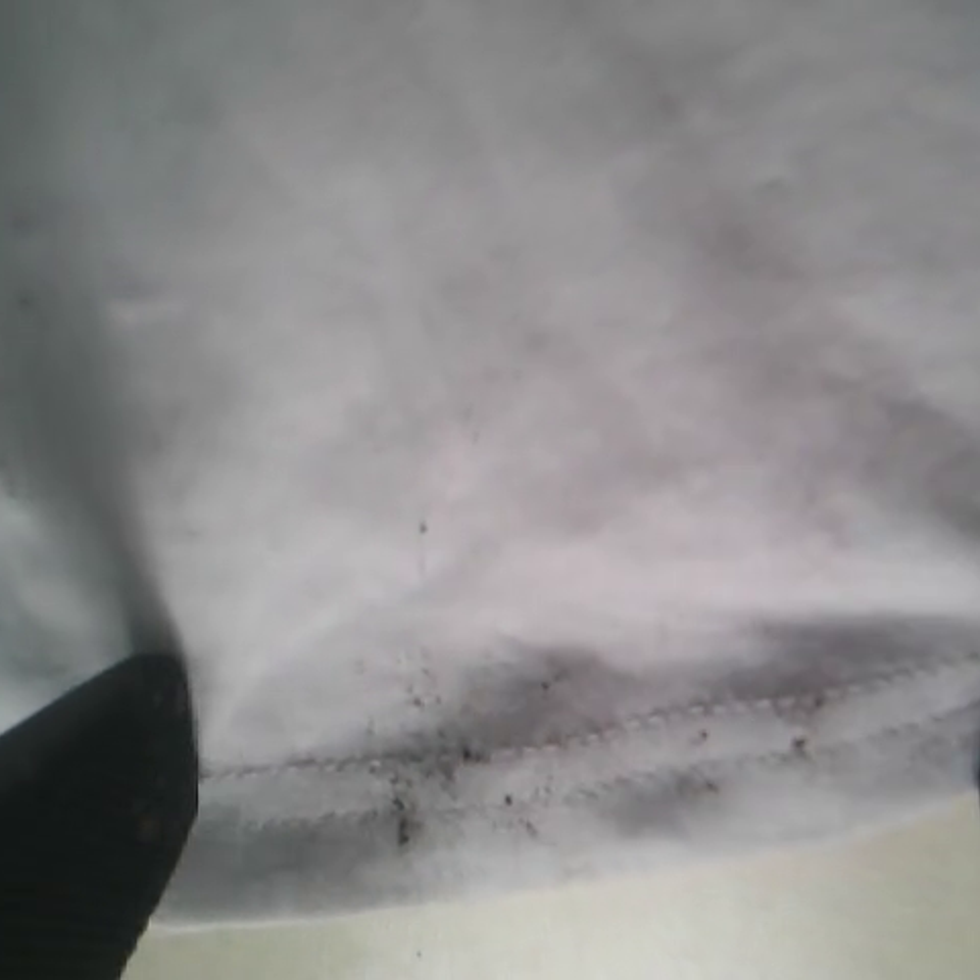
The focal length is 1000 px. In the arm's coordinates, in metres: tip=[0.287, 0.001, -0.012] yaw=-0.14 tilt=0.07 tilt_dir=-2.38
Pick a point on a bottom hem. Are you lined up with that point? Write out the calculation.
Bottom hem: at (593, 746)
Where the gripper would land: (584, 718)
Offset right in the picture ~ 0.001 m
Offset up in the picture ~ -0.004 m
Picture right, in the arm's axes = (cos(yaw), sin(yaw)) = (cos(-0.14), sin(-0.14)) = (0.990, -0.140)
Picture up, in the arm's axes = (-sin(yaw), cos(yaw)) = (0.140, 0.990)
Move = offset right * picture right + offset up * picture up = 0.001 * (0.990, -0.140) + (-0.004) * (0.140, 0.990) = (0.000, -0.004) m
New position = tip + move = (0.287, 0.001) + (0.000, -0.004) = (0.287, -0.003) m
Length of the move = sqrt(0.000**2 + (-0.004)**2) = 0.004 m
Lined up (within 0.02 m)? 0.004 < 0.02, so yes
